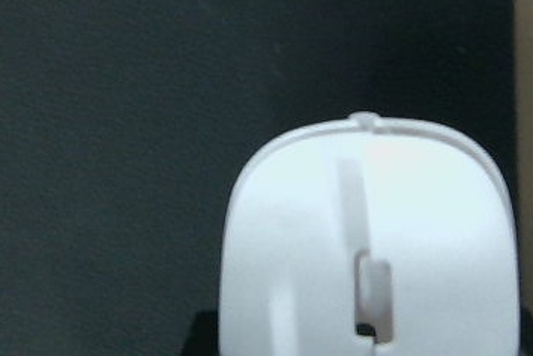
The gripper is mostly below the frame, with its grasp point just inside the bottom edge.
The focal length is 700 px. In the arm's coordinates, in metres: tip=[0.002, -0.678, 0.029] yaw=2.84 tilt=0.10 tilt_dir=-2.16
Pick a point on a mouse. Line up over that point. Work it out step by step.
Mouse: pixel (368, 289)
Where the gripper would land: (360, 344)
Error right in the image ≈ -0.002 m
Error up in the image ≈ 0.022 m
Image right, in the arm's axes = (cos(yaw), sin(yaw)) = (cos(2.84), sin(2.84)) = (-0.955, 0.297)
Image up, in the arm's axes = (-sin(yaw), cos(yaw)) = (-0.297, -0.955)
Move = error right × image right + error up × image up = -0.002 × (-0.955, 0.297) + 0.022 × (-0.297, -0.955) = (-0.005, -0.022) m
Target = tip + move = (0.002, -0.678) + (-0.005, -0.022) = (-0.003, -0.700) m
Length of the move = √((-0.005)² + (-0.022)²) = 0.023 m
Lined up before moving (within 0.02 m)? 0.023 ≥ 0.02, so no
